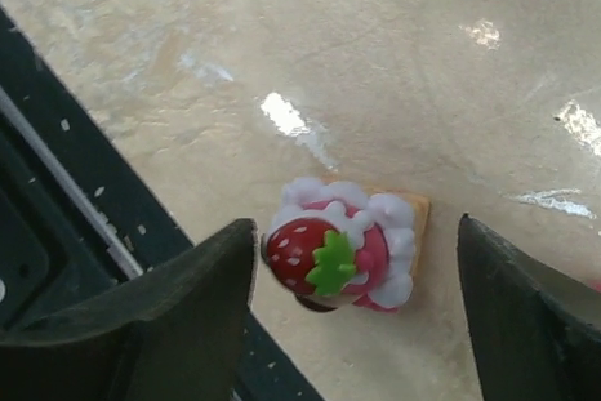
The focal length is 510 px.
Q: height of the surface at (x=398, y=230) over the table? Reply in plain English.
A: The surface at (x=398, y=230) is 1.2 in above the table.
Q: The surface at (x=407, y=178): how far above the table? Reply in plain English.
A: Measured up from the table, the surface at (x=407, y=178) is at 0.0 in.
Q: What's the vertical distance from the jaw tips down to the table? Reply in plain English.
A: The fingertips are 1.9 in off the table.
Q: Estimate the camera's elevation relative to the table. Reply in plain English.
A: The camera is 7.6 in above the table.
